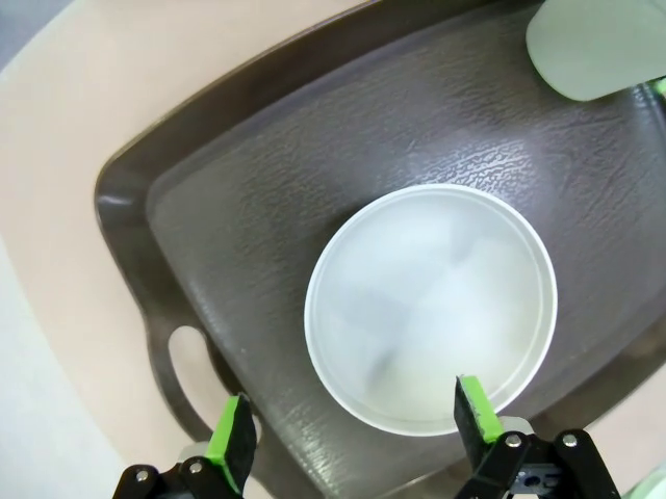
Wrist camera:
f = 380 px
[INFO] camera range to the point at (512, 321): 19.5 cm
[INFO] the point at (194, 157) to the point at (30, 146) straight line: 12.5 cm
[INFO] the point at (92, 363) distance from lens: 20.7 cm
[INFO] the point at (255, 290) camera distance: 20.7 cm
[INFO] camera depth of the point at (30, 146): 18.8 cm
